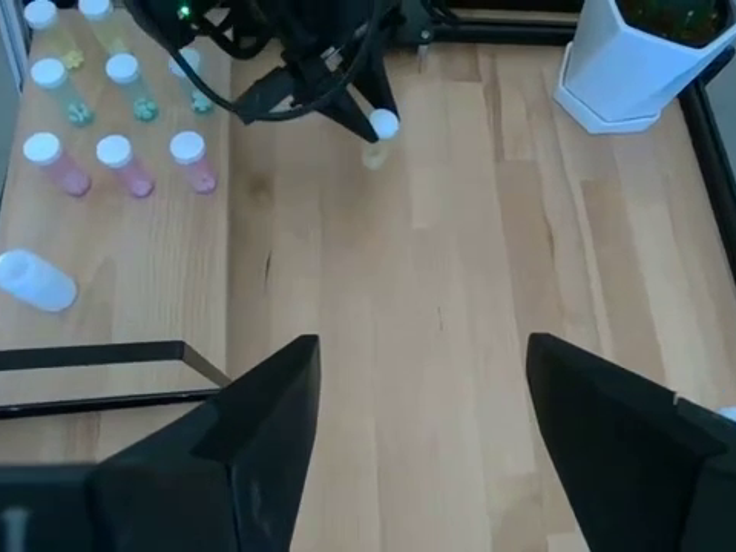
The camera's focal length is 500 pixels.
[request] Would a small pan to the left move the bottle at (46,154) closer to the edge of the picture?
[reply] no
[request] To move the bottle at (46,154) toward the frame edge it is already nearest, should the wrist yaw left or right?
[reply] right
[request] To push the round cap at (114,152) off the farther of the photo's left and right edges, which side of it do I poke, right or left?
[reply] left
